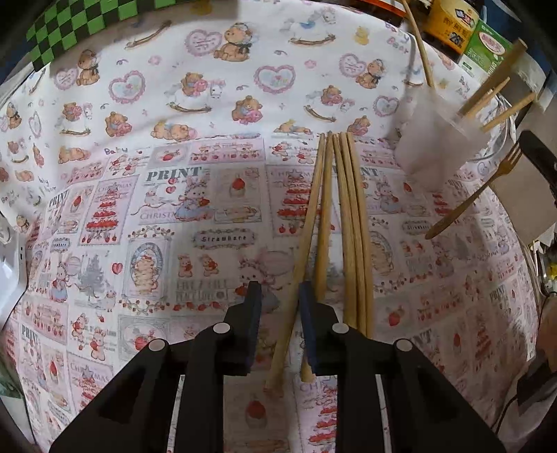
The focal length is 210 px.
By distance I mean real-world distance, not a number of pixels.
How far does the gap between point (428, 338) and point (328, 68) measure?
0.798 ft

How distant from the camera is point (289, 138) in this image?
8.13 inches

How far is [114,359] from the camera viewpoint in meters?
0.093

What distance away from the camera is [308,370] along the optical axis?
0.109m

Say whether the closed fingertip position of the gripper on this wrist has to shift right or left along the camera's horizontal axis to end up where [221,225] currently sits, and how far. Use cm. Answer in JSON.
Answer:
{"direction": "left", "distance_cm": 4.0}

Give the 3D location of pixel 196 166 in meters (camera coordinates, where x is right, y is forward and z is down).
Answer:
(-0.072, 0.175, -0.059)

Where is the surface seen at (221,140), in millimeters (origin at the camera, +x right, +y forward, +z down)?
(-56, 195, -92)

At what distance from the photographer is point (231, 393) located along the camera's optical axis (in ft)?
0.321

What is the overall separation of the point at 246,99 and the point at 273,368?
212 mm

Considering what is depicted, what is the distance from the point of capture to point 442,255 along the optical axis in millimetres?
160

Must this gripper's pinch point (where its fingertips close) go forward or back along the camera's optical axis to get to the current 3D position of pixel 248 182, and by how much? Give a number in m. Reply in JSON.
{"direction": "forward", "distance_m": 0.041}

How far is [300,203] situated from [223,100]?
117 millimetres

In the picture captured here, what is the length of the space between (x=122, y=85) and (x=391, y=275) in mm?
271

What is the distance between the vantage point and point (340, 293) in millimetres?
135

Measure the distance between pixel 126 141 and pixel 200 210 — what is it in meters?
0.123

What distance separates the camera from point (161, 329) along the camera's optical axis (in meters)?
0.111

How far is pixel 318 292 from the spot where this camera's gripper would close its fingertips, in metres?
0.027

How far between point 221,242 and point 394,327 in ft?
0.452

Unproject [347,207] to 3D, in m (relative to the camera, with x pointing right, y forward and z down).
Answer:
(0.057, 0.167, -0.020)

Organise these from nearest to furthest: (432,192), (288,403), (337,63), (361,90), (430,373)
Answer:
(430,373), (288,403), (337,63), (361,90), (432,192)

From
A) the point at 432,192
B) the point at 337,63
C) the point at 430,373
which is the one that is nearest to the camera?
the point at 430,373

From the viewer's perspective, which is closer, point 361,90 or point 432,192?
point 361,90

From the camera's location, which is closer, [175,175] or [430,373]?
[430,373]

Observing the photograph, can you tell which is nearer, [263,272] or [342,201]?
[263,272]

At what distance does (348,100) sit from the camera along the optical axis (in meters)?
0.181

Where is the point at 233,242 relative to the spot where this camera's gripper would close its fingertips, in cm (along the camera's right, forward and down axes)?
(-3.0, 1.5, -2.8)

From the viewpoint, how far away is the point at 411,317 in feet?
0.427
